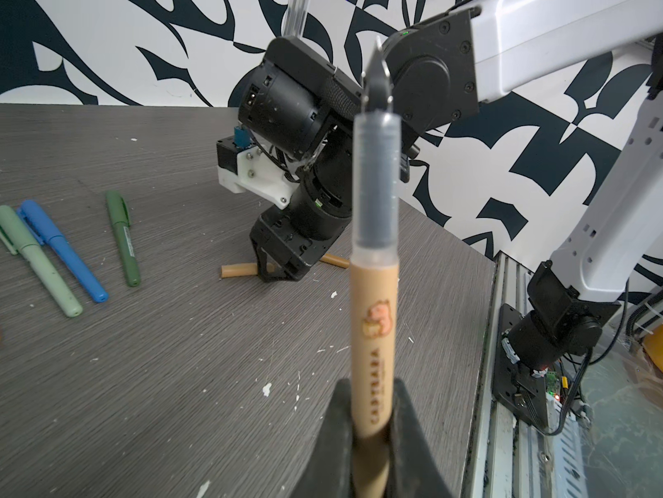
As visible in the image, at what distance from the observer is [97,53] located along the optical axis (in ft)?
1.64

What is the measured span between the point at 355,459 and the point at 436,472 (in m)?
0.02

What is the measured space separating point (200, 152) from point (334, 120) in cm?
39.2

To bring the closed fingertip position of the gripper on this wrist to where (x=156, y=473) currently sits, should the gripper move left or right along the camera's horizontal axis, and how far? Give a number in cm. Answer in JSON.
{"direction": "left", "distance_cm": 12.6}

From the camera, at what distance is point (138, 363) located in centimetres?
25.1

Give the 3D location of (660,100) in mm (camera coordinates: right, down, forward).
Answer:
(289, -122, 202)

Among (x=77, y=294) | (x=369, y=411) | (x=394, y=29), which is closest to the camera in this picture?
(x=369, y=411)

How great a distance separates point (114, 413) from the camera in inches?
8.84

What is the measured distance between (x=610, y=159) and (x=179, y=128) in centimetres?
82.5

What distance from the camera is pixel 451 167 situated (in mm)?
635

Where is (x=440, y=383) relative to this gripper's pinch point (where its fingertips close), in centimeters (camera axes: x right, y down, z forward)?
(11.9, 10.2, 22.7)

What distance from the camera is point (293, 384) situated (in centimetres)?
27.4

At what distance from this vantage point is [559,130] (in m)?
0.50

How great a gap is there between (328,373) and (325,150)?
0.20 m

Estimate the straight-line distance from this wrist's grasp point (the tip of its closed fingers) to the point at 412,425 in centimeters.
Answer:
2.6

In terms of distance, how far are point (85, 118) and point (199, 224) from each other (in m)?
0.27

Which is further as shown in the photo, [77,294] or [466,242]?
[466,242]

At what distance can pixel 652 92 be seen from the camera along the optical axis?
20.9 cm

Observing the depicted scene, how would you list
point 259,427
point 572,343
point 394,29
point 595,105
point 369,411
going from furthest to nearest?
point 394,29 → point 595,105 → point 572,343 → point 259,427 → point 369,411

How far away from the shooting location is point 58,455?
0.667ft

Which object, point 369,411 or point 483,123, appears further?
point 483,123

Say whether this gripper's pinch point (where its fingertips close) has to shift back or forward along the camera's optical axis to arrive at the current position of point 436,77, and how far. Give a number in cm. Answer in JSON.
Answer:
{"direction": "forward", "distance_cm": 6.7}

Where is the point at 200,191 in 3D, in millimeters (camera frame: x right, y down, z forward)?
(-189, -81, 435)

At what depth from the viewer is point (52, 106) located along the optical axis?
46.1 cm

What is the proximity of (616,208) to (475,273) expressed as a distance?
298 mm

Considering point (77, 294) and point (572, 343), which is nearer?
point (77, 294)

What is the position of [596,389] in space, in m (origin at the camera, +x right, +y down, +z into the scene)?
(0.414, 0.206, 0.390)
